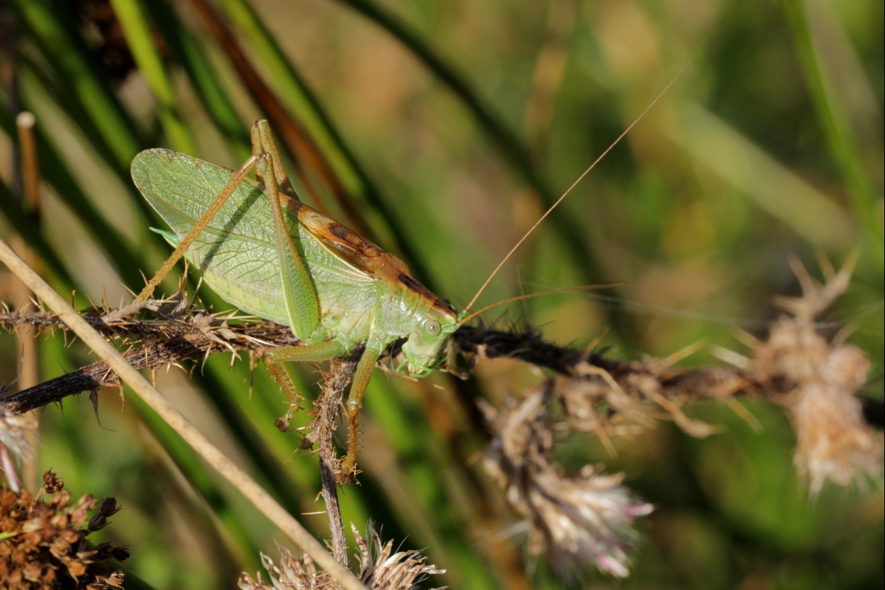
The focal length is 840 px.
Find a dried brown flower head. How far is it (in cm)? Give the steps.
Position in the image: (368, 571)
Endpoints: (240, 577), (444, 570)
Size in pixels = sqrt((444 - 240)^2 + (577 - 570)^2) = 204 px
Physical size: about 2.3 cm
Distance from the camera = focal length * physical size / size in pixels = 840 * 2.3 / 204 = 9.5 cm
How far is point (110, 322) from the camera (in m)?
0.096
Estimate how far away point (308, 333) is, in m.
0.129
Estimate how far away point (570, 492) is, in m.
0.136
